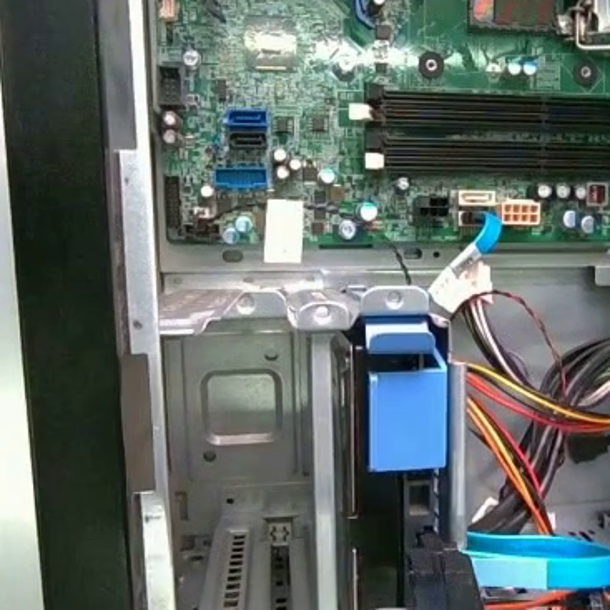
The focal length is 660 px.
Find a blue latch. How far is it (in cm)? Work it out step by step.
Position in the image: (409, 368)
Opposite edges: (406, 318), (410, 469)
Size in the image = sqrt((410 - 406)**2 + (469 - 318)**2) = 151 px
Physical size ~ 3.9 cm
Distance from the camera = focal length * physical size / size in the image = 660 * 3.9 / 151 = 17.0 cm
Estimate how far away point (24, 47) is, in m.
0.13
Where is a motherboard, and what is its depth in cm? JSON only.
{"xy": [379, 73], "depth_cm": 29.3}
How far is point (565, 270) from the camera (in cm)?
33.0
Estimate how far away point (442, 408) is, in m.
0.17
